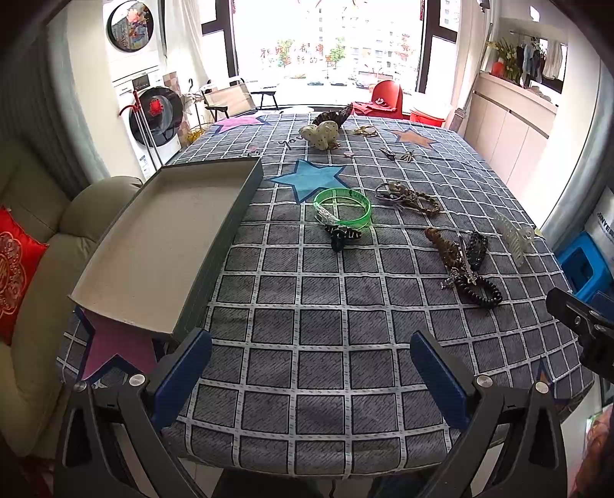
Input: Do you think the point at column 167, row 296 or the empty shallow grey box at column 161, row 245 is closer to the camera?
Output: The point at column 167, row 296
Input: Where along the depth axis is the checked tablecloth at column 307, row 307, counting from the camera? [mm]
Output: 218 millimetres
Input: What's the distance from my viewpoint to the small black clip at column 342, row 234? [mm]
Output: 259 millimetres
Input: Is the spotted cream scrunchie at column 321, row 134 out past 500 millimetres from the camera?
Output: No
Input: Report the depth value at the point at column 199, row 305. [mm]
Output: 203 millimetres
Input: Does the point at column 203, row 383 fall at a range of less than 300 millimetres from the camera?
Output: Yes
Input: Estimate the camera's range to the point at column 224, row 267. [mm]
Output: 250 millimetres
